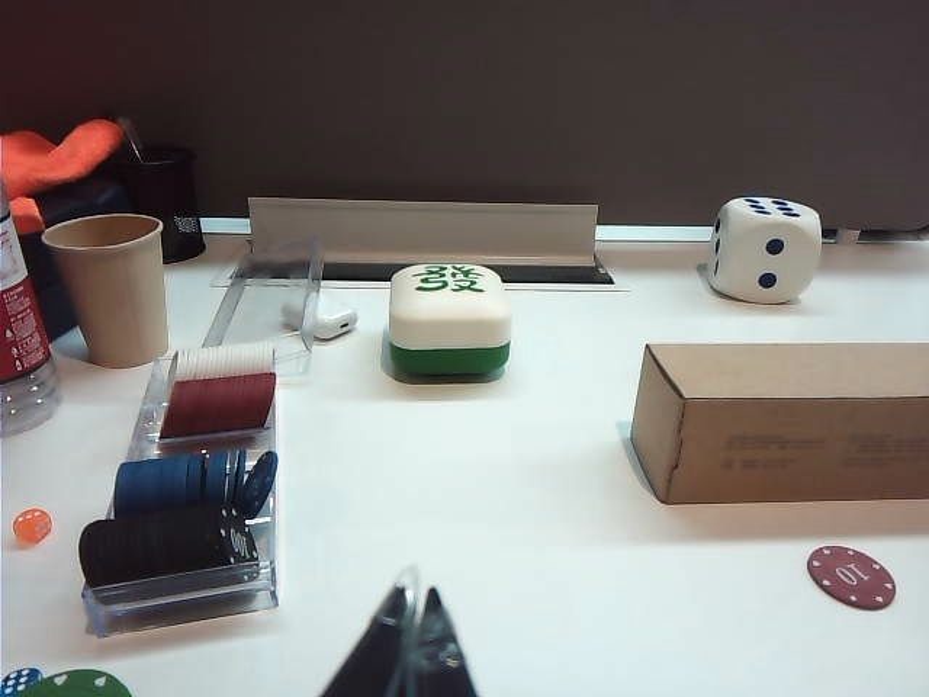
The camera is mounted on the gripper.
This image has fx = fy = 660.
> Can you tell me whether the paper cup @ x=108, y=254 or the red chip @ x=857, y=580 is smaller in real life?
the red chip
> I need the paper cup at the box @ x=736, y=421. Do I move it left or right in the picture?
right
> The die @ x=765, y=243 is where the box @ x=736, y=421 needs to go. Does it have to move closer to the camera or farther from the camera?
farther
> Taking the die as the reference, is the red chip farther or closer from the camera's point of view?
closer
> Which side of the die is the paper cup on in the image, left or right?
left
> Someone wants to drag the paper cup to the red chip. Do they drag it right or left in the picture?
right
